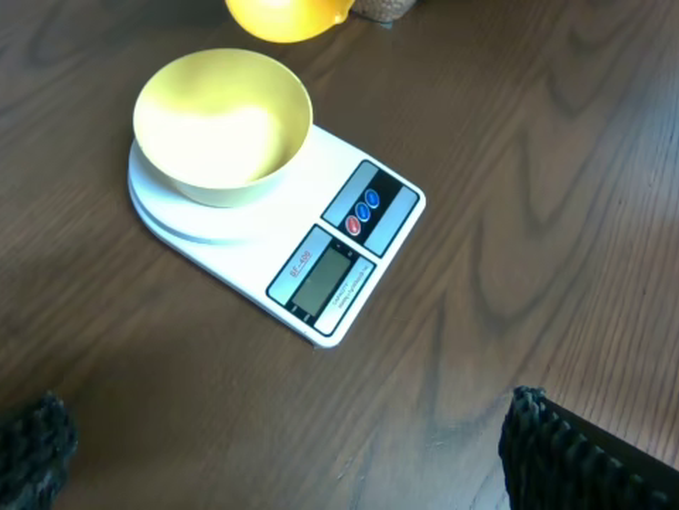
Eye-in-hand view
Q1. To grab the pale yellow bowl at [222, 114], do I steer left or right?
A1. left

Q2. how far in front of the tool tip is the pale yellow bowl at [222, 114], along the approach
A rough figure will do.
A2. 0.30 m

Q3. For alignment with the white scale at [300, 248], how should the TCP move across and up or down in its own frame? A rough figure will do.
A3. right by 0.01 m, down by 0.07 m

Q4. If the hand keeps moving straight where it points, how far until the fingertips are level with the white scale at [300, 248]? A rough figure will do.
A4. 0.24 m

